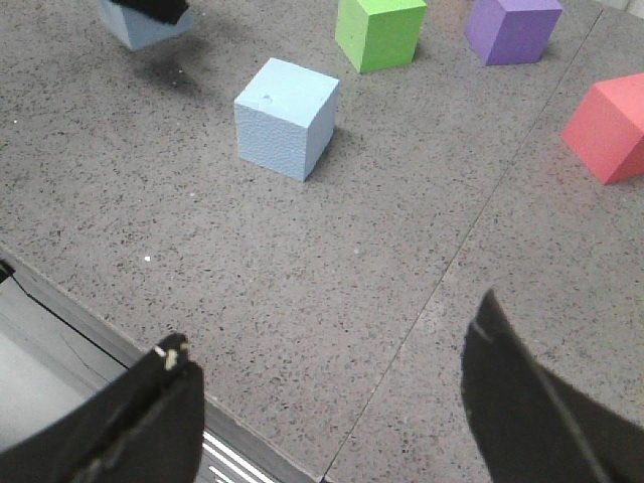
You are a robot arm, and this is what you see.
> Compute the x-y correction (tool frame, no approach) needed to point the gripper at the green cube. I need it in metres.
0.047 metres right / 0.082 metres up.
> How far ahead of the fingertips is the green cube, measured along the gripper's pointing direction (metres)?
0.393 metres.
